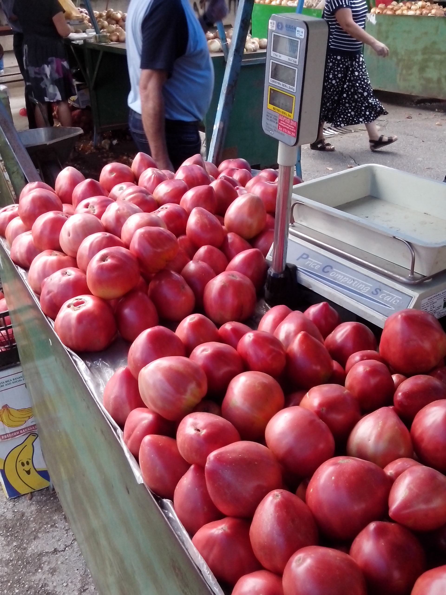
Along the viewing direction, how far away is the blue jeans at (174, 138) (feet)?

I'd say 13.6 ft.

